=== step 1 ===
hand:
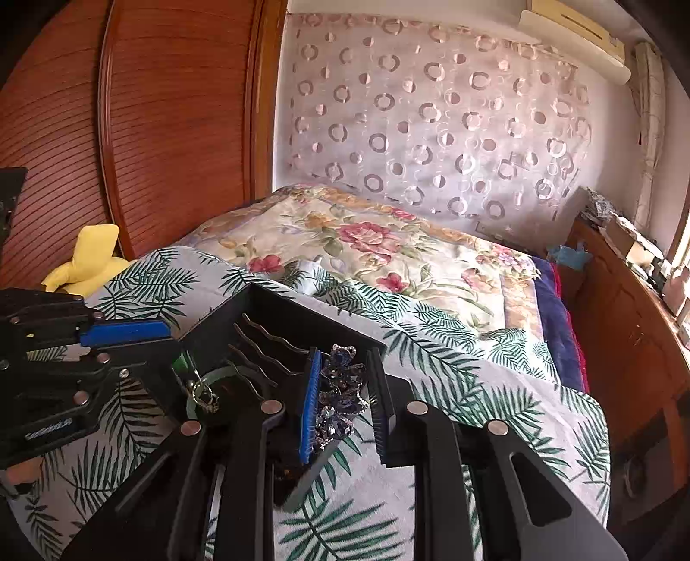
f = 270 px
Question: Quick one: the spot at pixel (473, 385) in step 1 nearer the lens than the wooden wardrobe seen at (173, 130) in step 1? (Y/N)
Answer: Y

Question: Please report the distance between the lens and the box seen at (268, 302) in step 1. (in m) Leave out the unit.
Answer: 0.213

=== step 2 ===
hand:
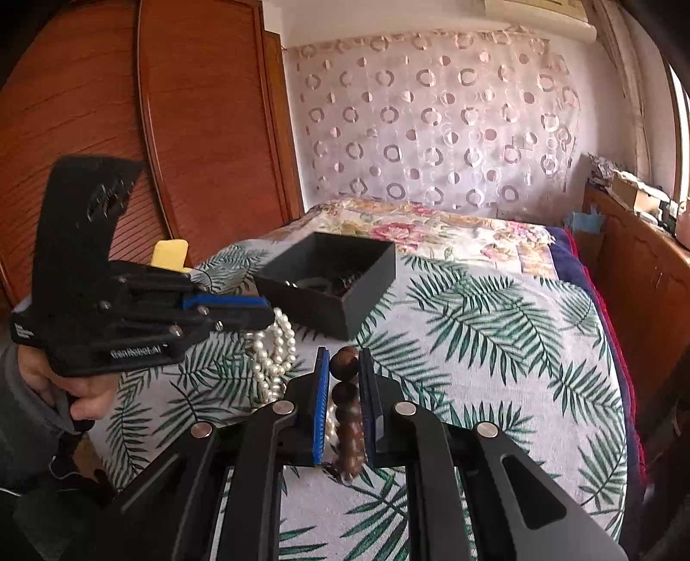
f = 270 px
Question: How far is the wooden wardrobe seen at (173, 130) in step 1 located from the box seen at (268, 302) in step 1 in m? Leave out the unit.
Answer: 0.922

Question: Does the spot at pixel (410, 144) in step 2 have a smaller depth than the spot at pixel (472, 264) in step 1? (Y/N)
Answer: N

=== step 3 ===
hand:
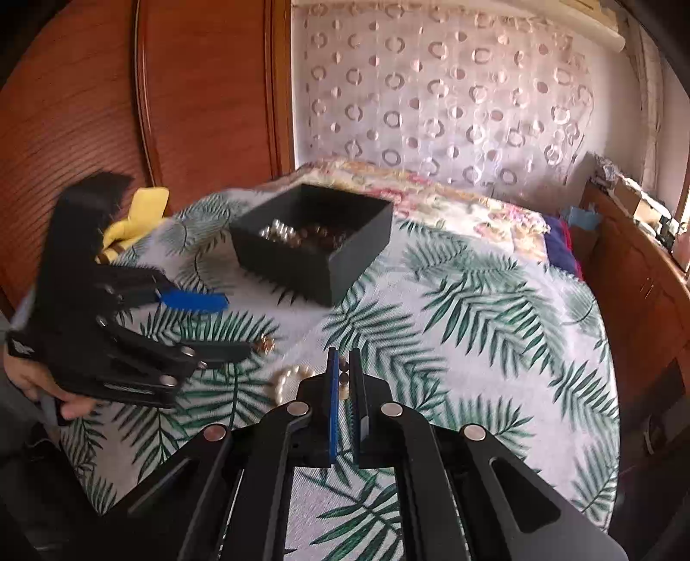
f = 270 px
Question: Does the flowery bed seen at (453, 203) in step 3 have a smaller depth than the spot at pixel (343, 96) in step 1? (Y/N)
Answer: Y

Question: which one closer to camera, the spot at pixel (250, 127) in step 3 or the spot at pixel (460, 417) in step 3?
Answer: spot at pixel (460, 417) in step 3

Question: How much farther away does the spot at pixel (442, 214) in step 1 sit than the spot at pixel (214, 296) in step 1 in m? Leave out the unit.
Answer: 1.549

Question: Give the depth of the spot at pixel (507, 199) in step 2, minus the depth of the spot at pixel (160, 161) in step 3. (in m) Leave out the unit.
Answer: 0.967

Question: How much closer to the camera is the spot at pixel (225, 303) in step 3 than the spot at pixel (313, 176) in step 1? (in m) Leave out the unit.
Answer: 1.819

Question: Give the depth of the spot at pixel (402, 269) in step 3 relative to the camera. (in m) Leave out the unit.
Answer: 0.277

